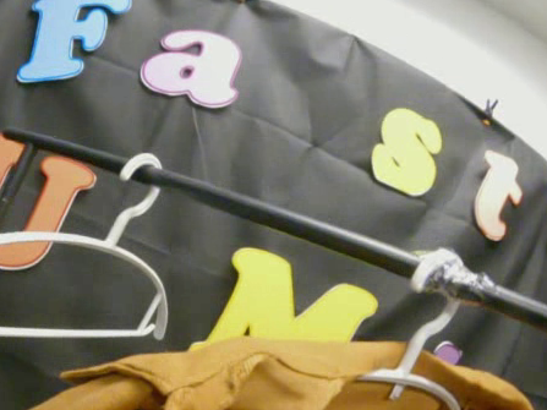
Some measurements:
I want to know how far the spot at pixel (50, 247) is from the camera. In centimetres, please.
61.2 centimetres
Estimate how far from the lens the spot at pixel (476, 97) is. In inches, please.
36.2 inches
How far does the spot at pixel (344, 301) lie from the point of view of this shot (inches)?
28.4 inches
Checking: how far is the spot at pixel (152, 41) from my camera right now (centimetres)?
75.9 centimetres
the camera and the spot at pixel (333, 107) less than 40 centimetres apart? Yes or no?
no
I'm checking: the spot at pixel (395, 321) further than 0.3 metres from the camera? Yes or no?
yes
